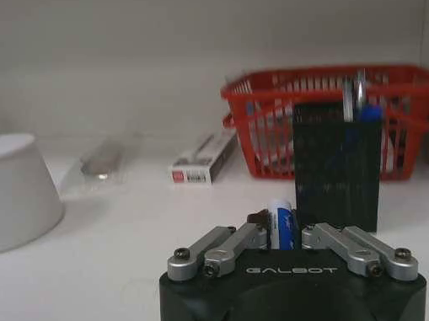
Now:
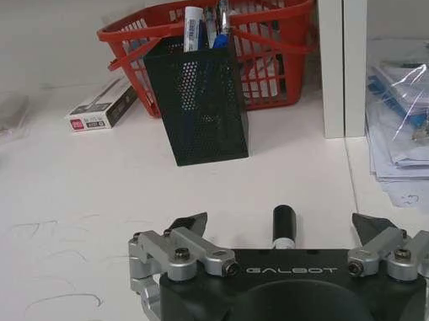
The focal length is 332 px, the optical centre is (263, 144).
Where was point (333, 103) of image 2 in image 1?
out of view
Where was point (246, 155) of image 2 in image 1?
[374, 229]
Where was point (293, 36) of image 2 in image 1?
[421, 112]
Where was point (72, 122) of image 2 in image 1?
[173, 174]
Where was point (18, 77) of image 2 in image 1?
[113, 125]
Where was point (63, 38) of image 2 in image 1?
[164, 93]
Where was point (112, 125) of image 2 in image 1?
[212, 182]
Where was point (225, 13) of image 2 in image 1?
[361, 85]
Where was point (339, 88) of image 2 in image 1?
out of view
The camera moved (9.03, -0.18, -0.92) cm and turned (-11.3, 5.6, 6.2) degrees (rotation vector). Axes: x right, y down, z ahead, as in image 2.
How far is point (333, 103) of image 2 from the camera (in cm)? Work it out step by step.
In image 1: out of view, so can't triangulate
Estimated depth ≈ 30.9 cm
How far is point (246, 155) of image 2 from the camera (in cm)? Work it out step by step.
In image 1: (374, 229)
Lens distortion: small
Corrected for the turn = (374, 229) rotated by (11.3, -5.6, -6.2) degrees = (341, 150)
Parallax in x = 341 − 246 = 95 px
Pixels from centre = 341 − 263 = 78 px
Depth = (focal length × move right − pixels from centre × move ahead) / parallax = (332 × 9.03 − 78 × (-0.92)) / 95 = (2997.96 − (-71.76)) / 95 = 3069.72 / 95 = 32.3 cm
